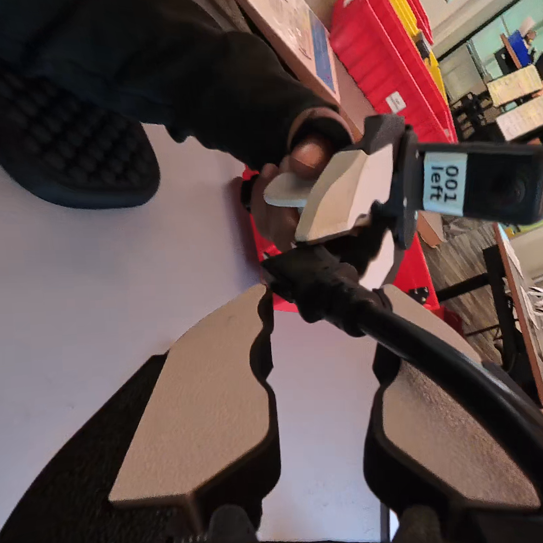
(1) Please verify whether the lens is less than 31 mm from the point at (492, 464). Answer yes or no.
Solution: no
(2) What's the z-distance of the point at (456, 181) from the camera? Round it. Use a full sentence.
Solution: Along the camera's viewing axis, the point at (456, 181) is 23 cm out.
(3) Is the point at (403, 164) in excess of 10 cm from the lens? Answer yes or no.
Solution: yes
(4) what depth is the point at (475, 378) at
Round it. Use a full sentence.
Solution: Looking through the camera, the point at (475, 378) is about 7 cm away.
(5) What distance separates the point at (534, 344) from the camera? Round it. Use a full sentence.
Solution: The distance between the lens and the point at (534, 344) is 157 cm.
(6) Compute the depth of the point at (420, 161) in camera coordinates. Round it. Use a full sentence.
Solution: In this image, the depth of the point at (420, 161) is roughly 25 cm.
